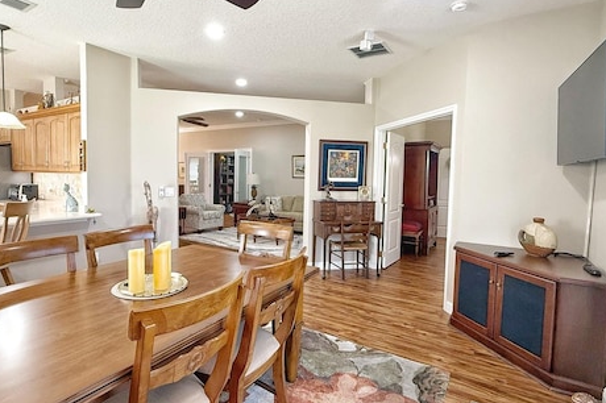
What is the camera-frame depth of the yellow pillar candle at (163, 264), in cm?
165.7
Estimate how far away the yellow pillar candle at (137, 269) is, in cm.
160.4
